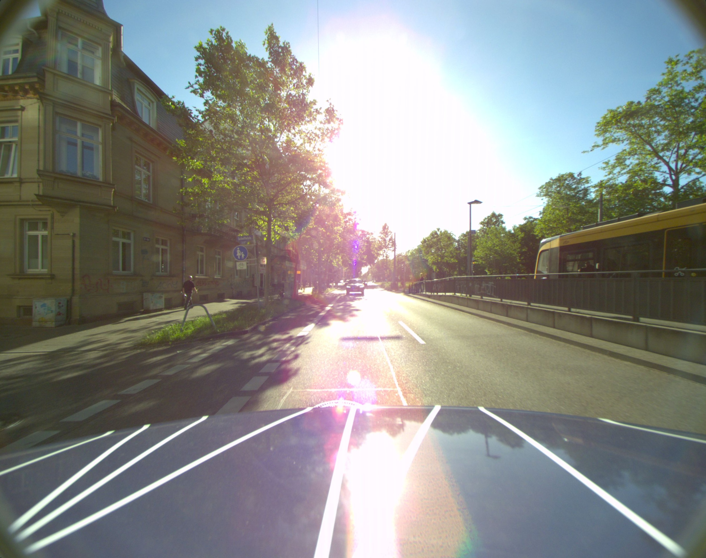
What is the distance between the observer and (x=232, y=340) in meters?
7.13

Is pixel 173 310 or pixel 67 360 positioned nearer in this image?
pixel 67 360

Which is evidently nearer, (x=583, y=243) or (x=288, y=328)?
(x=288, y=328)

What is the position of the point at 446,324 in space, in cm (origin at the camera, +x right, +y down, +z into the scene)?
(311, 146, 839)

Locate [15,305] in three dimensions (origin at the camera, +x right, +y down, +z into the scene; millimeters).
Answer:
(-11993, 827, 8774)

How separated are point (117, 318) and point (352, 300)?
13.1 m

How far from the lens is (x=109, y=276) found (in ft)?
32.3

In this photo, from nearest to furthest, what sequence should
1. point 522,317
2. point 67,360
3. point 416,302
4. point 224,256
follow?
point 67,360 < point 522,317 < point 416,302 < point 224,256

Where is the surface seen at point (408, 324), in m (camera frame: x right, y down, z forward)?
(1.87, 1.49, 8.57)

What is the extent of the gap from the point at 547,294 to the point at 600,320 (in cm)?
138

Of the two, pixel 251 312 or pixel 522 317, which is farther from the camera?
pixel 251 312

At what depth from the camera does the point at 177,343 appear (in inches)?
260

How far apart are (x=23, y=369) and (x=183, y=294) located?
7869 millimetres

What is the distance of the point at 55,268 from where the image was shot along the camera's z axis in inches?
345

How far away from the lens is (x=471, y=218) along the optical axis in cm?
1160

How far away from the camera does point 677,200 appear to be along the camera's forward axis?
20567mm

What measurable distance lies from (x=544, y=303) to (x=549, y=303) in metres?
0.14

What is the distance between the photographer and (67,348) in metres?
6.64

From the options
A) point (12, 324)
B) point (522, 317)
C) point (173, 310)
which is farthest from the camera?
point (173, 310)

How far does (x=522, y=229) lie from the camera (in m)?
54.7

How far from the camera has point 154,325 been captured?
927 centimetres

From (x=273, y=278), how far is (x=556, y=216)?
3785 centimetres

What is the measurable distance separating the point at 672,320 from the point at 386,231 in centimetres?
4975
